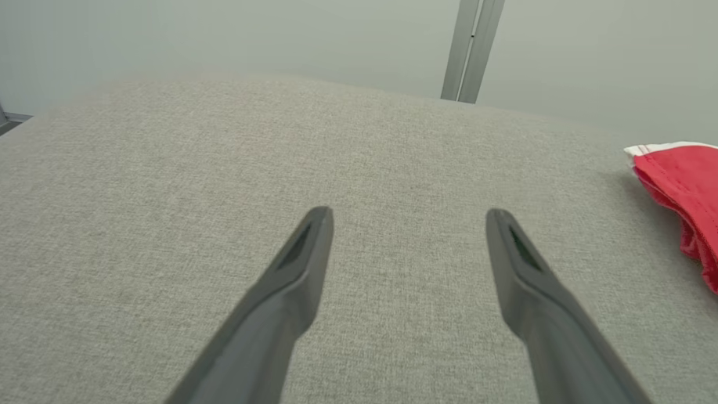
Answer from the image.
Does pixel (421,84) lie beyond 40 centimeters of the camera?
yes

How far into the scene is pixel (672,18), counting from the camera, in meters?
Approximately 0.601 meters.

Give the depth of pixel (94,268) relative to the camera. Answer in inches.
It's about 8.6 inches away.

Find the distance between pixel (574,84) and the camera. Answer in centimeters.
Maybe 69.7 centimeters.

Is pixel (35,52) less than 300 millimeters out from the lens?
no

